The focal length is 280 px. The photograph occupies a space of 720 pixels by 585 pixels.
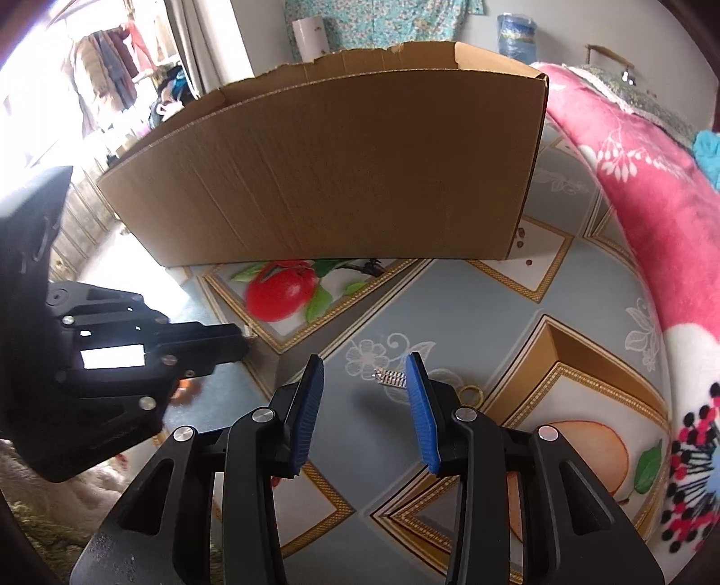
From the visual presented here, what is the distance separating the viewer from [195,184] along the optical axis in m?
0.128

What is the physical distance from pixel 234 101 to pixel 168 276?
23.6 centimetres

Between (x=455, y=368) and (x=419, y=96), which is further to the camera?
(x=455, y=368)

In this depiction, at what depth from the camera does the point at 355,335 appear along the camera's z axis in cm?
14.6

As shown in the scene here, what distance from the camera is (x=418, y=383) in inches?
3.77

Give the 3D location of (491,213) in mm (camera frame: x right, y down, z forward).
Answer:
(63, -42, 128)

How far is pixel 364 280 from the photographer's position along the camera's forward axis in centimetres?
16.5

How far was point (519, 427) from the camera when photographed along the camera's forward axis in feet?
0.335

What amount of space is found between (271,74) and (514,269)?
12.81 inches

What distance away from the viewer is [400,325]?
0.145 m

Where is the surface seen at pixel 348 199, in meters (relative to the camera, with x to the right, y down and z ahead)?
(-0.010, -0.049, 0.134)

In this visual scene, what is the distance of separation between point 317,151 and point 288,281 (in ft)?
0.293

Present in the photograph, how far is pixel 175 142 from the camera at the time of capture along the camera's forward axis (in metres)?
0.102

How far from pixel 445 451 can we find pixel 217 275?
19.6 cm

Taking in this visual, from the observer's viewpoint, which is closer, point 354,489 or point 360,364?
point 354,489

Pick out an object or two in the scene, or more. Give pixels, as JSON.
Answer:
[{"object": "gold ring", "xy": [471, 394]}, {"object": "pink flowered blanket", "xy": [638, 189]}]

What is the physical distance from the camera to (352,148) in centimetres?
10.8

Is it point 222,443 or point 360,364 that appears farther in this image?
point 360,364
